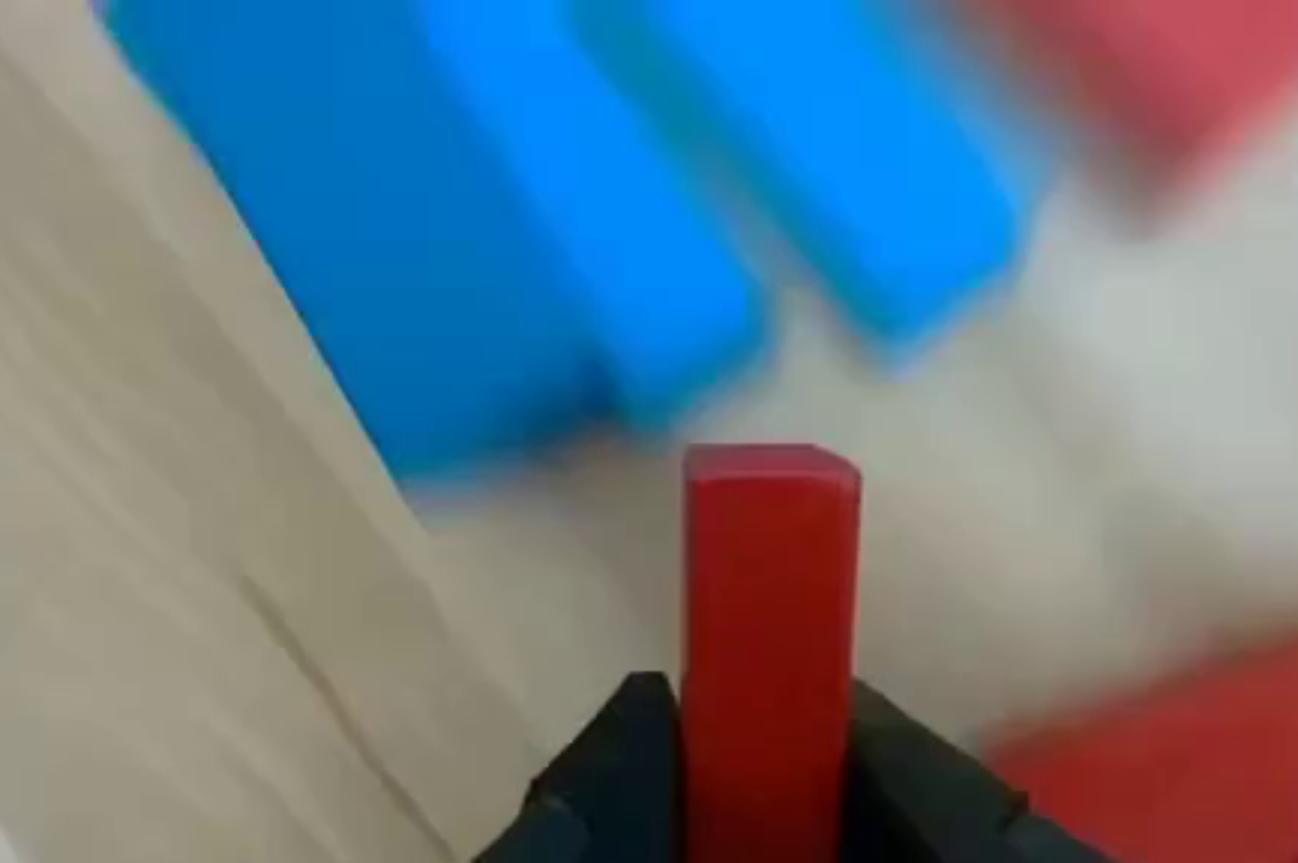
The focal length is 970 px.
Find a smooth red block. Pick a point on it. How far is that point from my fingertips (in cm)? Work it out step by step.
Where the fingertips would meet: pixel (768, 707), depth: about 10.9 cm
Smooth red block: pixel (771, 690), depth: about 7.9 cm
Ahead = object depth - fingertip depth = 7.9 - 10.9 = -3.0 cm
Right of the fingertips: about -0.3 cm
Down from the fingertips: about -0.6 cm
Total distance = sqrt(ahead^2 + right^2 + down^2) = sqrt((-3.0)^2 + (-0.3)^2 + (-0.6)^2) = 3.1 cm
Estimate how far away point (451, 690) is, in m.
0.16
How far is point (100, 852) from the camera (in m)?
0.18
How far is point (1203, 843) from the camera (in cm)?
12.4
